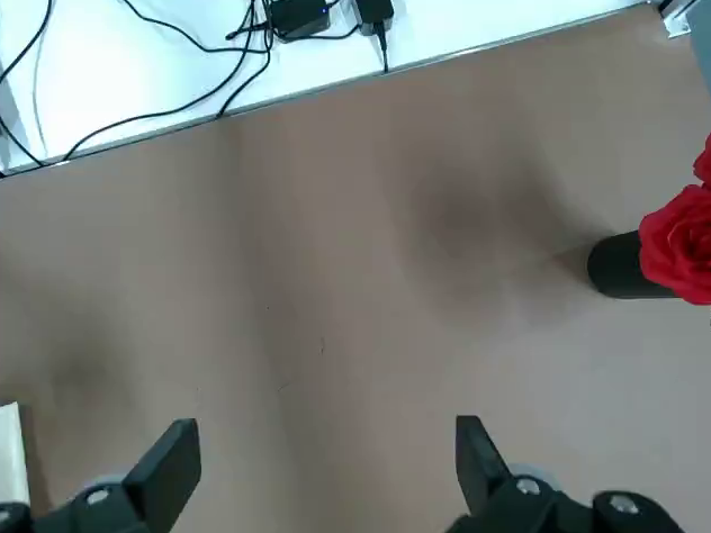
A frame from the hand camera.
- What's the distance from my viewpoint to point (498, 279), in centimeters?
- I'd say 65.0 cm.
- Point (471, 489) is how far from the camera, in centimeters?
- I'd estimate 11.8 cm.
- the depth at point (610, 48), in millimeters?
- 683 mm or so.
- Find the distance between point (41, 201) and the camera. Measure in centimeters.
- Point (41, 201) sits about 66.0 cm away.
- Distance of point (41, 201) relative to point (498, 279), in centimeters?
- Best guess: 70.4 cm.
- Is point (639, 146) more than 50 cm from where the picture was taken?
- Yes.
